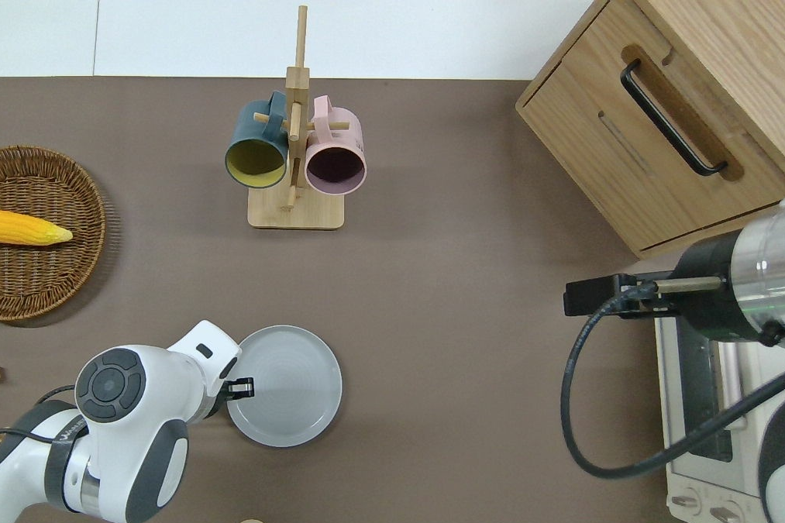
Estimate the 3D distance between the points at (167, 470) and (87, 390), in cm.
11.3
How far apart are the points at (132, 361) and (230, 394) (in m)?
0.240
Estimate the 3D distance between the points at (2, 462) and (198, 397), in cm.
19.7
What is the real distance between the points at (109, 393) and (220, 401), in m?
0.218
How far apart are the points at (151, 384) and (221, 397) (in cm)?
19.6
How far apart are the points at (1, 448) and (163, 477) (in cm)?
16.4
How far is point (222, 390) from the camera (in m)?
0.701
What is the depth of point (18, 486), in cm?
52.3
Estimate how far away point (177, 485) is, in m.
0.568
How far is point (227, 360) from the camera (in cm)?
64.3
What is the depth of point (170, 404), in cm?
54.1
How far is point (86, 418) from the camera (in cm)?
49.5
